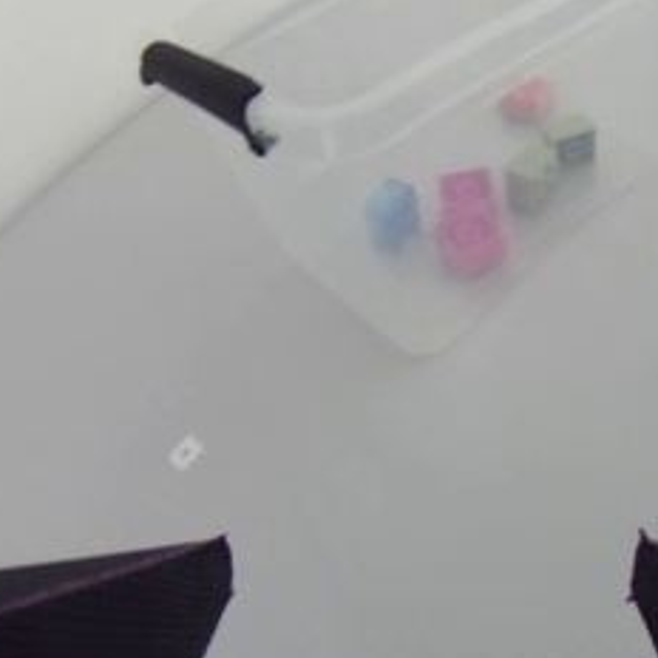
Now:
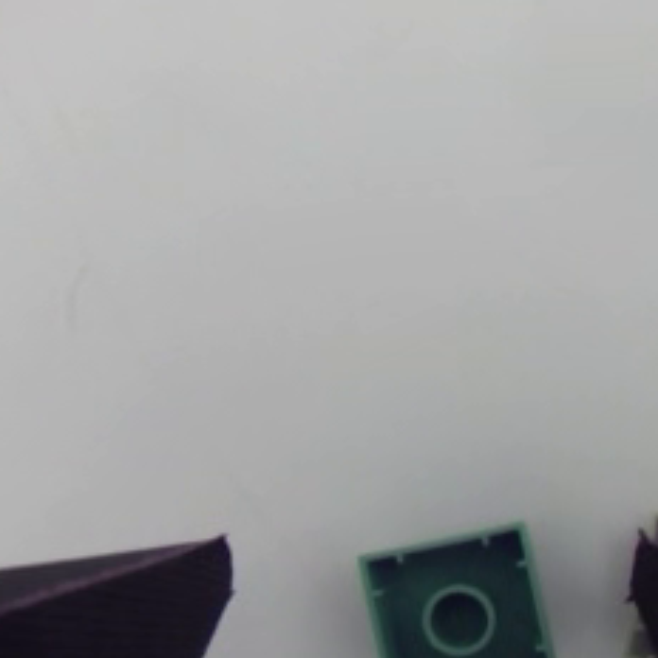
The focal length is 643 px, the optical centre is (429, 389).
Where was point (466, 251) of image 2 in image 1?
out of view
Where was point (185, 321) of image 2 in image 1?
out of view
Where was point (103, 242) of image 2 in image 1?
out of view
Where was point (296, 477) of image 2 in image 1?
out of view
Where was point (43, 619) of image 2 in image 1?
on the gripper
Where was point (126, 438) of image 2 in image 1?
out of view
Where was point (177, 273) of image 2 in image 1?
out of view
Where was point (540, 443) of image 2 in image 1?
out of view
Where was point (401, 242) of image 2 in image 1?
out of view
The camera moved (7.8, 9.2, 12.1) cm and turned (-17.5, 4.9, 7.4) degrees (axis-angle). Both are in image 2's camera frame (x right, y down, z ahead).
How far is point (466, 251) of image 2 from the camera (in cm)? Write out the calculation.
Match in image 1: out of view, so can't triangulate
Depth ~ 15.0 cm
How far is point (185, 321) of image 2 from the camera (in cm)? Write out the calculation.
Match in image 1: out of view, so can't triangulate
Depth ~ 15.6 cm
